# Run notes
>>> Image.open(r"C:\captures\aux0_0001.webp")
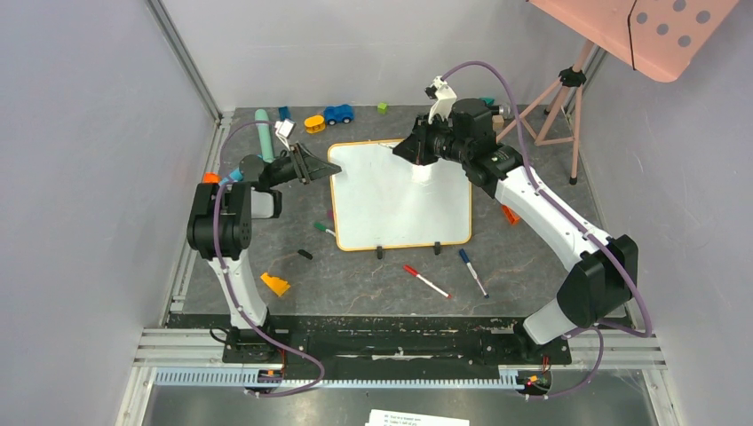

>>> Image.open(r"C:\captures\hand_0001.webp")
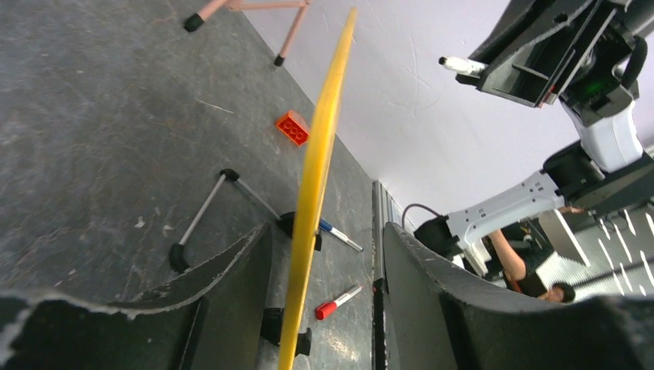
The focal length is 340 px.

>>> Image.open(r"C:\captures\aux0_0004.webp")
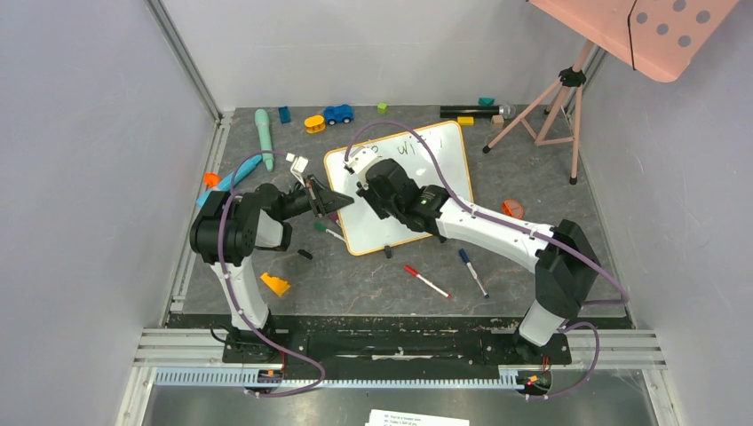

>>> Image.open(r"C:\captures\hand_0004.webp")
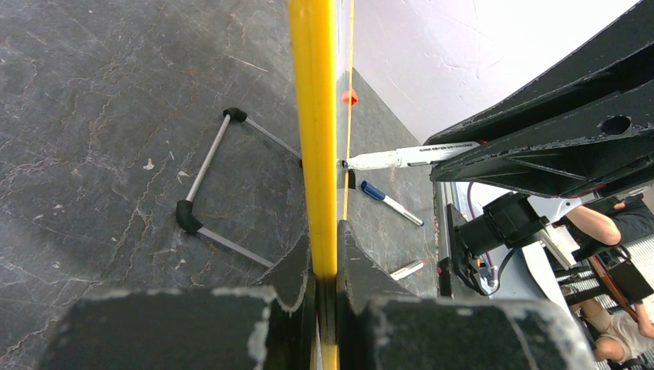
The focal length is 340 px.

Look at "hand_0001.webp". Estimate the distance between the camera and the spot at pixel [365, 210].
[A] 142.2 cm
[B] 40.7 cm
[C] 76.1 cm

C

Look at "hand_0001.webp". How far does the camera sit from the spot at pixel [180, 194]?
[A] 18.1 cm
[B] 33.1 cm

B

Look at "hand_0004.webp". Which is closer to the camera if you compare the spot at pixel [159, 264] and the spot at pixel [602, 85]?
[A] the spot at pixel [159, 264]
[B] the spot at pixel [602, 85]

B

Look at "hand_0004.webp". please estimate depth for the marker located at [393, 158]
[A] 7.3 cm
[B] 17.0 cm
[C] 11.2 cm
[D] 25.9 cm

B

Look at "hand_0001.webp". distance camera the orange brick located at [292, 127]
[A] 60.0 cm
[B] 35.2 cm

A

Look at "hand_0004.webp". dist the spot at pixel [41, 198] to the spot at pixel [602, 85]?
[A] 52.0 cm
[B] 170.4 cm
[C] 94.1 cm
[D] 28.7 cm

D

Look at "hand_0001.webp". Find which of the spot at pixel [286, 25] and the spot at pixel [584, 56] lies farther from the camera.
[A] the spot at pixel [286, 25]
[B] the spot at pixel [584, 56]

A

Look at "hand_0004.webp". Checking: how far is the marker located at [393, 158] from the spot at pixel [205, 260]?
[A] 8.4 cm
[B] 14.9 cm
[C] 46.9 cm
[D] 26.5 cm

B

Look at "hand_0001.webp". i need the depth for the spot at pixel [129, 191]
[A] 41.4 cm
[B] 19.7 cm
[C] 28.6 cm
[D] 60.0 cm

C

